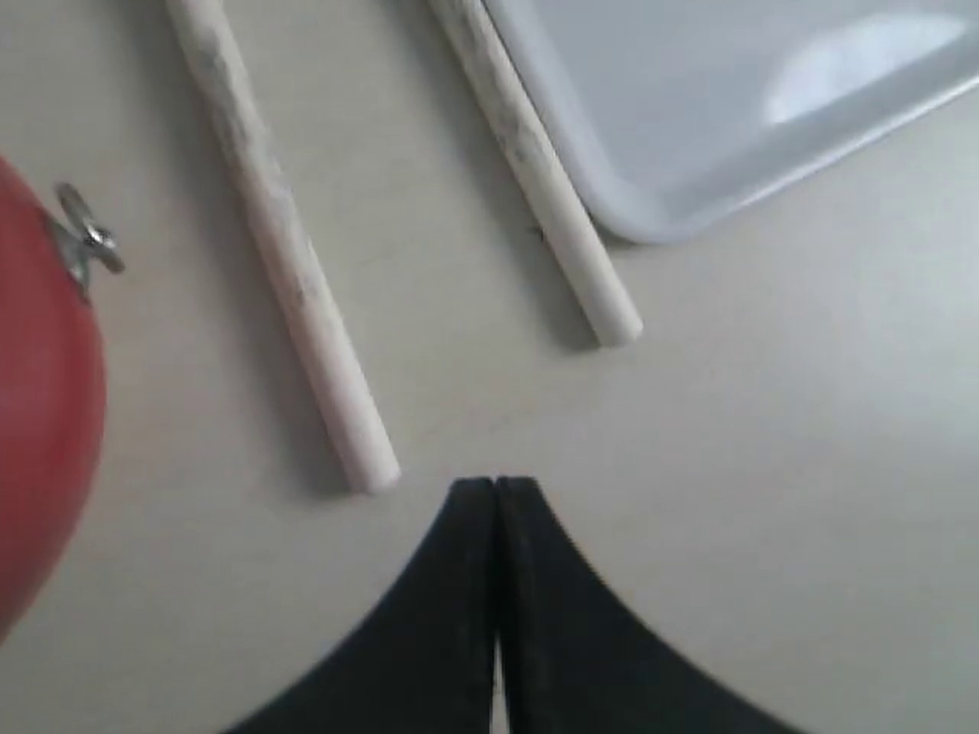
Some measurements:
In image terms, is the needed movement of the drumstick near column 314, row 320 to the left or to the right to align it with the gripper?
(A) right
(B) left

A

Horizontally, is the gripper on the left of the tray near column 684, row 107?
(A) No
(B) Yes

B

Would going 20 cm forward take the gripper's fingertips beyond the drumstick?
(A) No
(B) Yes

B

